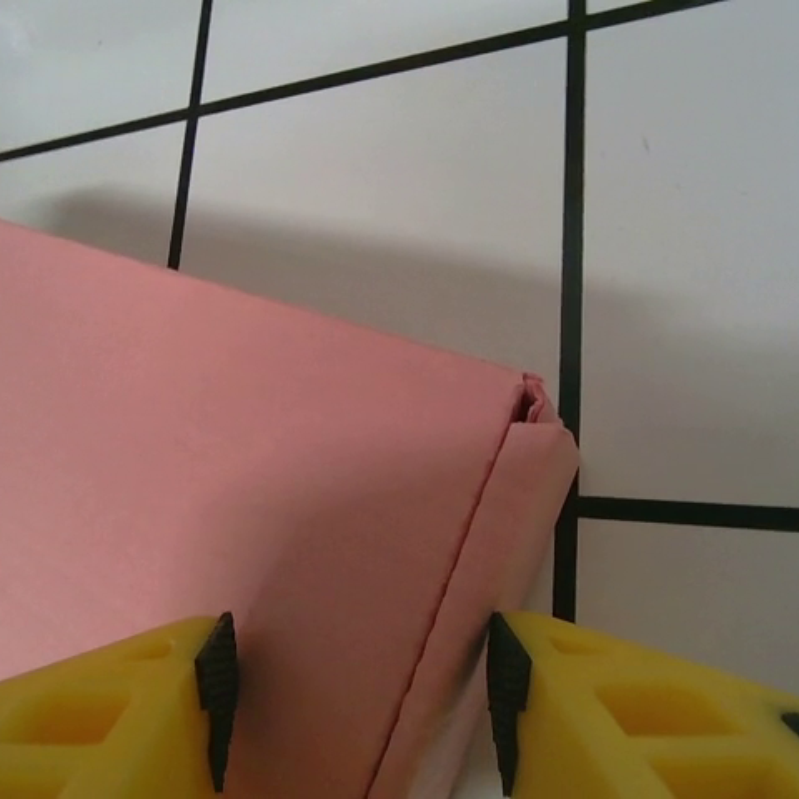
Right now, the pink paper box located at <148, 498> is 0.045 m from the gripper tips.
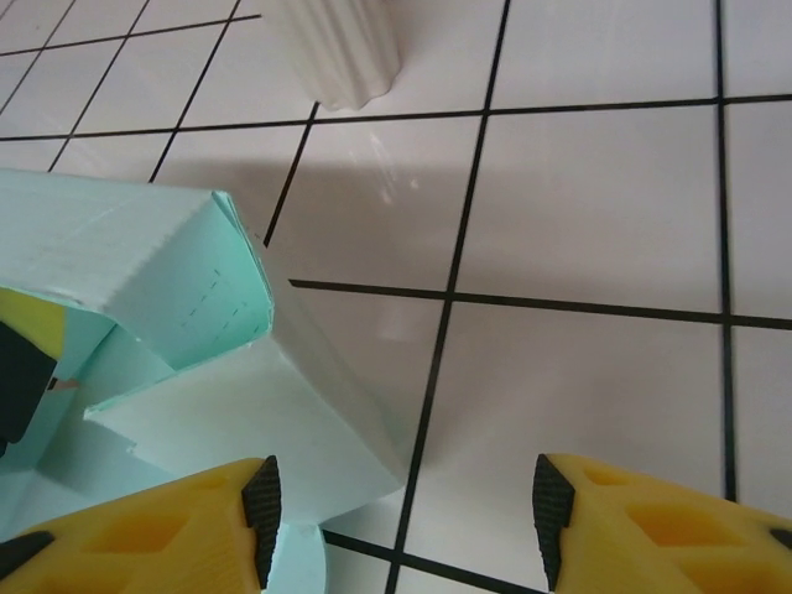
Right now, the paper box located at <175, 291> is 0.065 m from the gripper tips.
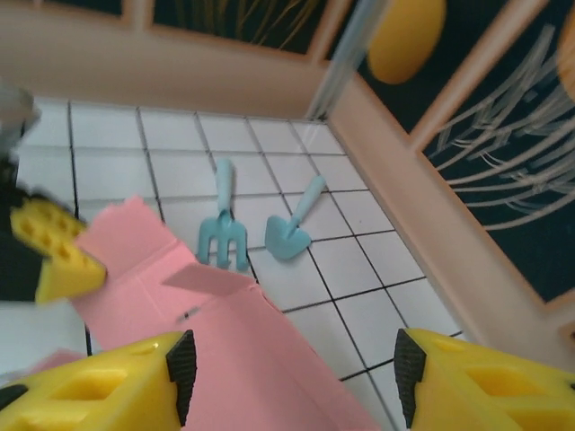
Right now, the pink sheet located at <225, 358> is 0.160 m from the gripper tips.
